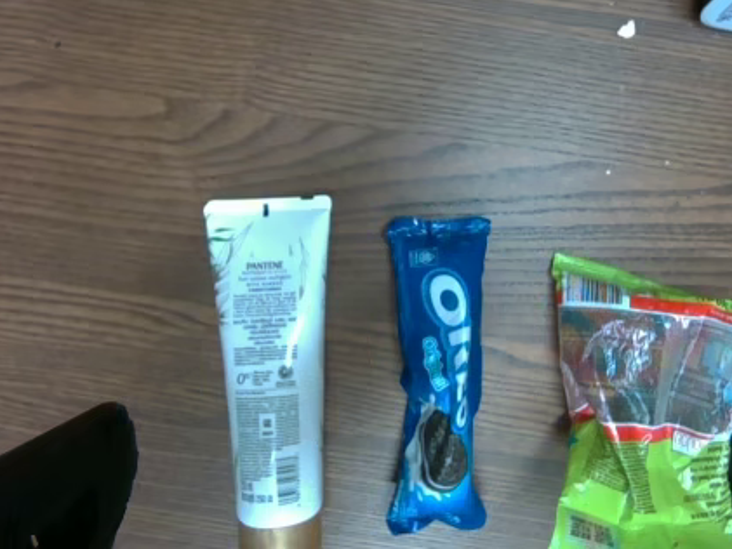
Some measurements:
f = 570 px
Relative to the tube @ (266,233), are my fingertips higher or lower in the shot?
In the shot, the fingertips appear lower than the tube @ (266,233).
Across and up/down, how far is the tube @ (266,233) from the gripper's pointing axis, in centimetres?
The alignment correction needed for the tube @ (266,233) in gripper coordinates is 9.5 cm to the left and 7.5 cm down.
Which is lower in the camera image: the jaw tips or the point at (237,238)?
In the camera image, the jaw tips appear lower than the point at (237,238).
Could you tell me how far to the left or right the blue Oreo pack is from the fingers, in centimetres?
The lateral offset of the blue Oreo pack from the gripper fingertips is 1.0 cm to the right.
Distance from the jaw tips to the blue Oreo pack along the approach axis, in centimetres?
The fingertips would draw level with the blue Oreo pack after a forward move of 22.4 cm.
